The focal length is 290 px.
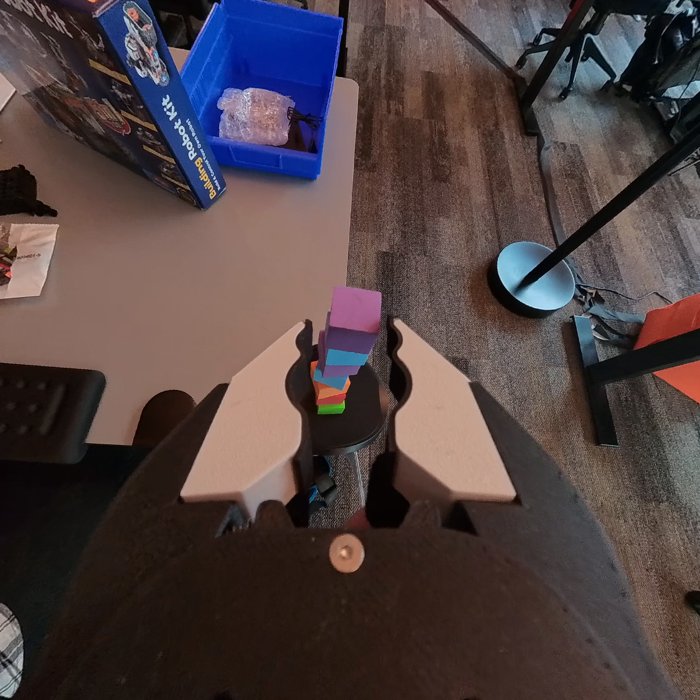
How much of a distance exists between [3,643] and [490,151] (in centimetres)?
239.3

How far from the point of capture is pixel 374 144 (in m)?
1.632

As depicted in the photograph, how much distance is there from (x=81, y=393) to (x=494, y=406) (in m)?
0.423

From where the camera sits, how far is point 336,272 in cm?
44.9

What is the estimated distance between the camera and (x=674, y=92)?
2.081 m

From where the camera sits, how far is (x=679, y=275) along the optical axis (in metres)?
1.528

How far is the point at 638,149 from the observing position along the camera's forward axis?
6.201 feet

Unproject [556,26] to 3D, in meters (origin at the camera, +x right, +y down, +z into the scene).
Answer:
(1.671, -2.616, 2.372)

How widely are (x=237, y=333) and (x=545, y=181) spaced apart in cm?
204.1

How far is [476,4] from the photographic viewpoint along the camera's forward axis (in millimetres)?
2350

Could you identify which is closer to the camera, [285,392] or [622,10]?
[285,392]

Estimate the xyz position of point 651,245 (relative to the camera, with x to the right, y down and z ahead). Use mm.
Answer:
(1629, -564, 1585)

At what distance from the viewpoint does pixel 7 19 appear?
305mm

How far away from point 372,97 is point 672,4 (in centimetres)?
201.5

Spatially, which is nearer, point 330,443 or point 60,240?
point 330,443

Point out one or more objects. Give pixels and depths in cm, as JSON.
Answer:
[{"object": "small round black stool", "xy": [356, 424], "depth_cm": 29.1}, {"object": "purple block", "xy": [356, 308], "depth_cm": 14.6}, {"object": "blue bin", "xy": [265, 76], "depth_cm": 59.0}]

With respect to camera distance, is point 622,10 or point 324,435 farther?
point 622,10

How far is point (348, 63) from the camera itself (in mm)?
1869
